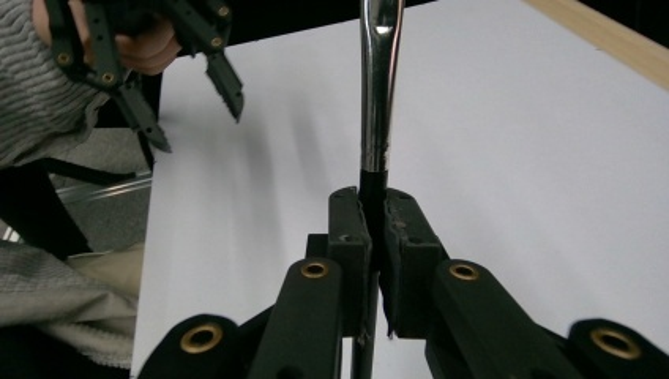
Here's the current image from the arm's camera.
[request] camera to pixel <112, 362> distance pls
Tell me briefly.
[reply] Measured from the camera, pixel <112, 362> is 32.9 cm away.
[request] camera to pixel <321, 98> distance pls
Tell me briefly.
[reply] Measured from the camera, pixel <321, 98> is 38.5 cm away.
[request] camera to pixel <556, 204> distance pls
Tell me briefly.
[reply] Measured from the camera, pixel <556, 204> is 26.5 cm away.
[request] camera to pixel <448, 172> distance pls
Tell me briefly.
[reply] Measured from the camera, pixel <448, 172> is 29.7 cm away.
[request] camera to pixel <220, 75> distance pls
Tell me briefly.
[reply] Measured from the camera, pixel <220, 75> is 21.7 cm away.
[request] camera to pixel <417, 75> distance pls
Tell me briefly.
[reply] Measured from the camera, pixel <417, 75> is 39.3 cm away.
